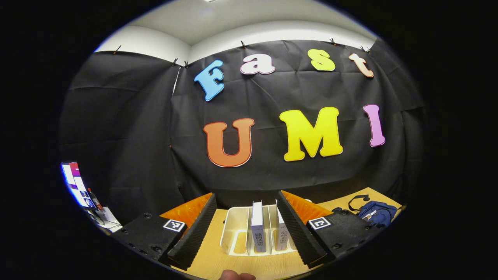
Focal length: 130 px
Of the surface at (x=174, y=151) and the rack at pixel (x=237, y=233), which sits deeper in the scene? I think the surface at (x=174, y=151).
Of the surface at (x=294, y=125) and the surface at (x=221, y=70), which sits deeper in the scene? I think the surface at (x=221, y=70).
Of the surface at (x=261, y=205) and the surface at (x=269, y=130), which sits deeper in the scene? I think the surface at (x=269, y=130).
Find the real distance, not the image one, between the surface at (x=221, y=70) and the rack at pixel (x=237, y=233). Around 103.7 cm, point to point.
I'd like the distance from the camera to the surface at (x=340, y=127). I'd say 51.8 cm.
